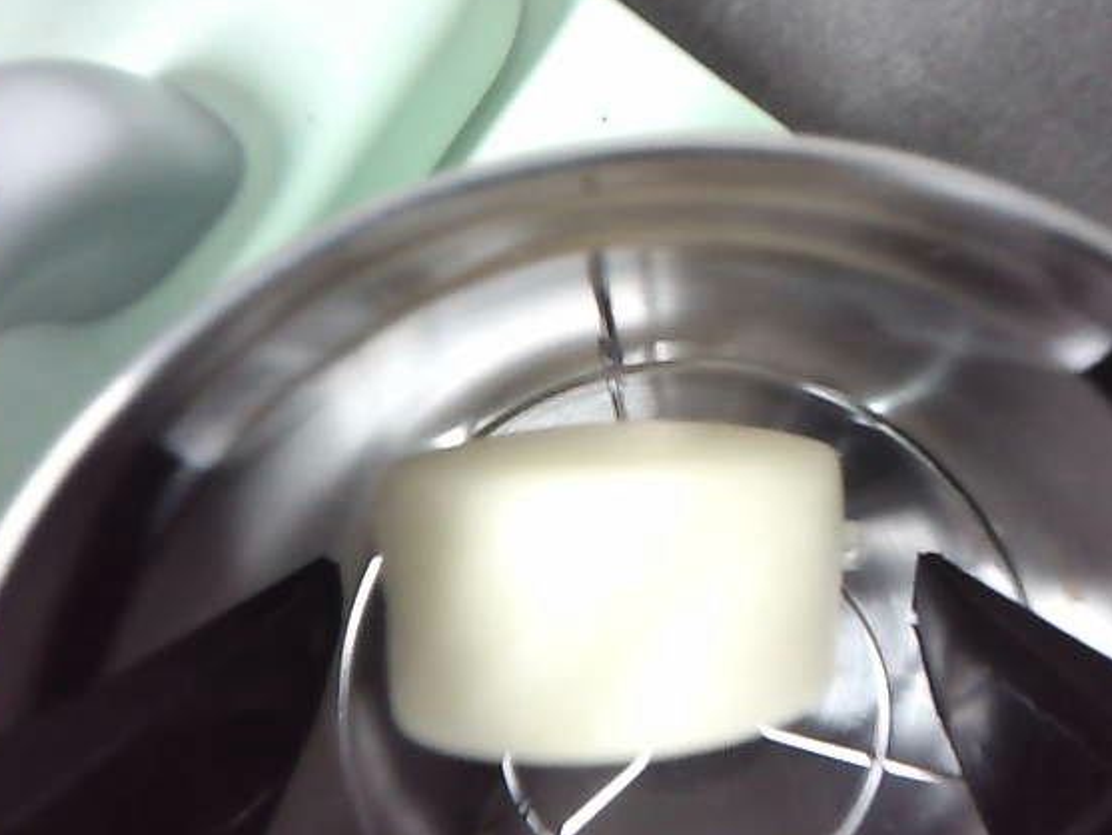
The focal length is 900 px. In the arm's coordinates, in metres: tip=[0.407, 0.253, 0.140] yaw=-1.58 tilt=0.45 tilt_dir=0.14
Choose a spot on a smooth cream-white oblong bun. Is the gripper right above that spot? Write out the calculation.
Smooth cream-white oblong bun: pixel (613, 584)
Where the gripper would land: (634, 586)
Offset right in the image ≈ -0.001 m
Offset up in the image ≈ 0.005 m
Image right, in the arm's axes = (cos(yaw), sin(yaw)) = (cos(-1.58), sin(-1.58)) = (-0.009, -1.000)
Image up, in the arm's axes = (-sin(yaw), cos(yaw)) = (1.000, -0.009)
Move = offset right × image right + offset up × image up = -0.001 × (-0.009, -1.000) + 0.005 × (1.000, -0.009) = (0.005, 0.001) m
Target = tip + move = (0.407, 0.253) + (0.005, 0.001) = (0.412, 0.254) m
Distance to move = √(0.005² + 0.001²) = 0.005 m
Lined up (within 0.02 m)? 0.005 < 0.02, so yes
